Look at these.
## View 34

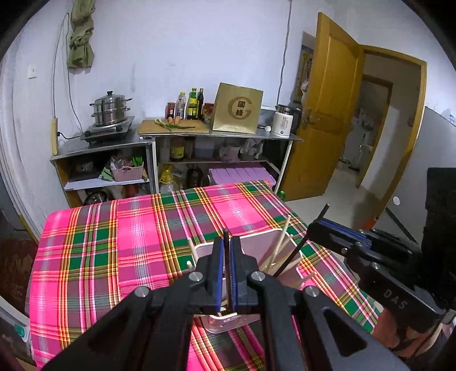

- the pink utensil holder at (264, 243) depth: 27 cm.
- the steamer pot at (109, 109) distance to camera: 83 cm.
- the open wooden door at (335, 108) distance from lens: 129 cm.
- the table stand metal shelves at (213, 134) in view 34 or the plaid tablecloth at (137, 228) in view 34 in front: The plaid tablecloth.
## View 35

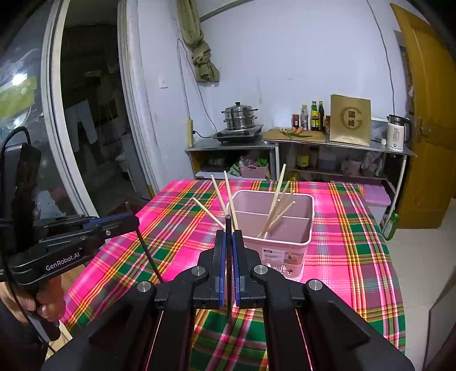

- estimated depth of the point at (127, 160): 185 cm.
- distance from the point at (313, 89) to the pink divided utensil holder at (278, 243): 148 cm.
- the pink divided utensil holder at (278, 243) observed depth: 25 cm.
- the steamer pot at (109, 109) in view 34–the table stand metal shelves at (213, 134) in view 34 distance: 71 cm.
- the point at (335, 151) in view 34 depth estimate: 165 cm.
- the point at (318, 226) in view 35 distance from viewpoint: 40 cm.
